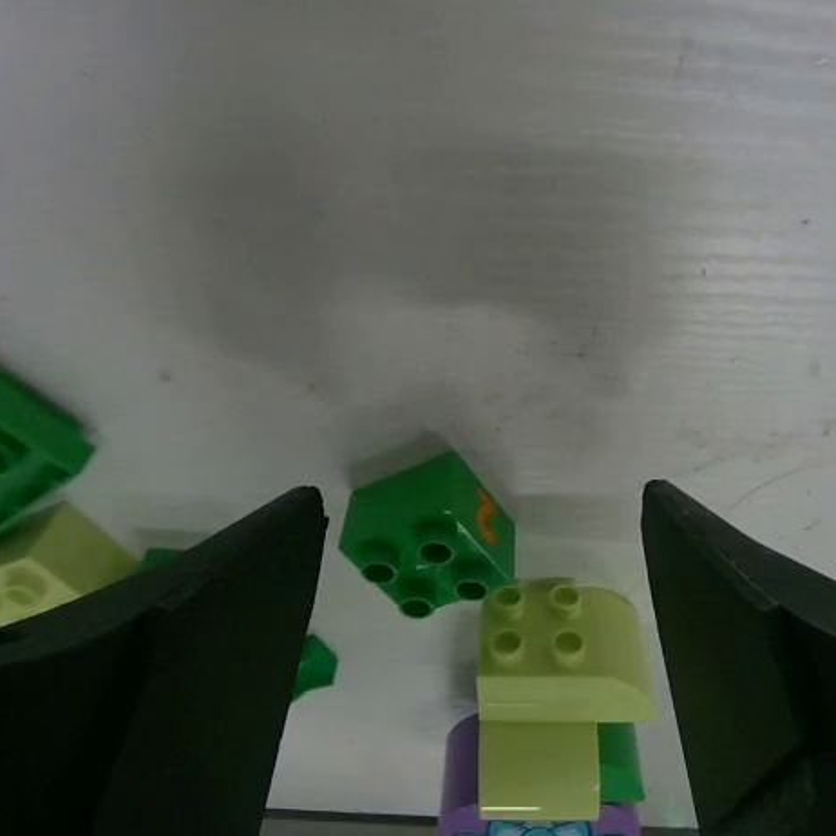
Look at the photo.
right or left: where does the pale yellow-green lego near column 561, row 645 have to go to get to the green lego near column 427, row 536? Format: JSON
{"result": "left"}
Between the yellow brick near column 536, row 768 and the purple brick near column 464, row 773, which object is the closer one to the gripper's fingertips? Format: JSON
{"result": "yellow brick"}
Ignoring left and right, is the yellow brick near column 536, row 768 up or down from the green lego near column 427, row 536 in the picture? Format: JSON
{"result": "down"}
